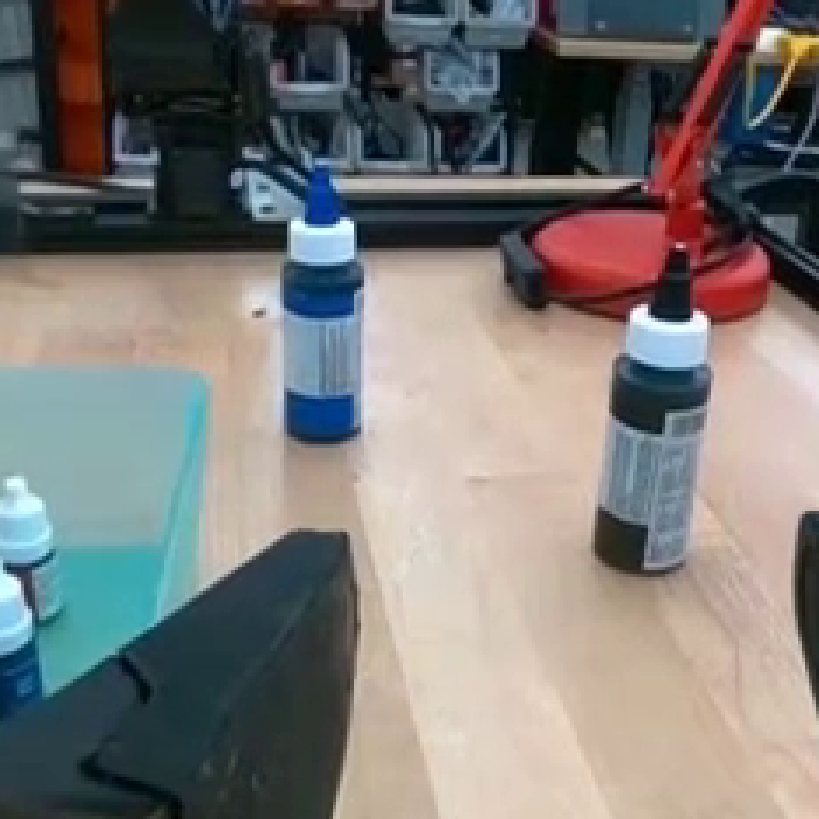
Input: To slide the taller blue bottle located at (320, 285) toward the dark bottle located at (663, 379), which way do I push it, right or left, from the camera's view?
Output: Right.
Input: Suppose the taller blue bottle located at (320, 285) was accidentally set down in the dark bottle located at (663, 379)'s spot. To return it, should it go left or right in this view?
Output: Left.
